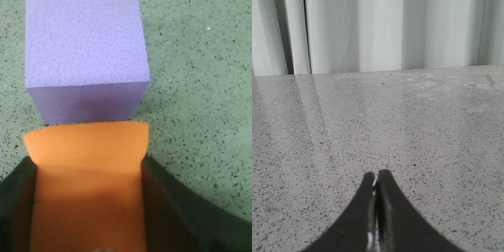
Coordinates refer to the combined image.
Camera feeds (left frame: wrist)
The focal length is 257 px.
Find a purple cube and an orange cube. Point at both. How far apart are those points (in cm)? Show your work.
Purple cube: pixel (85, 52), depth ≈ 12.8 cm
Orange cube: pixel (86, 173), depth ≈ 10.7 cm
Gap in the image plane ≈ 5.6 cm
Depth gap = 12.8 − 10.7 = 2.1 cm
Total distance = √(gap in the image plane² + depth gap²) = √(5.6² + 2.1²) = 6.0 cm
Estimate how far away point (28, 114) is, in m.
0.18
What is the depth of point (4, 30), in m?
0.20
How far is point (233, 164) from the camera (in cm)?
16.9
